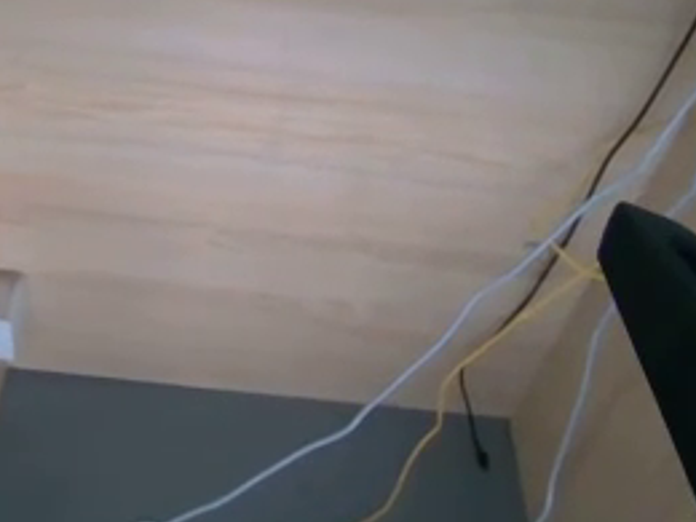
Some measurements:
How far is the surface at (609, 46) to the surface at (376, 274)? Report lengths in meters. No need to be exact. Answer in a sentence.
Between the surface at (609, 46) and the surface at (376, 274), the distance is 0.36 meters.
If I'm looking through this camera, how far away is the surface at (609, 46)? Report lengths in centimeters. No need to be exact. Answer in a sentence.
Relative to the camera, the surface at (609, 46) sits at a depth of 87 centimeters.
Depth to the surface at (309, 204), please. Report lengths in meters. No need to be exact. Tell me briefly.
The surface at (309, 204) is at a depth of 0.98 meters.
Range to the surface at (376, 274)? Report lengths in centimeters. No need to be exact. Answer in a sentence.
From where the picture was taken, the surface at (376, 274) is about 107 centimeters away.
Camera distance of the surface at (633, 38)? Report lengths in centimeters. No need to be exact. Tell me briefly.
The depth of the surface at (633, 38) is 87 centimeters.
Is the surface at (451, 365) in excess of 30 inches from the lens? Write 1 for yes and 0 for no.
1
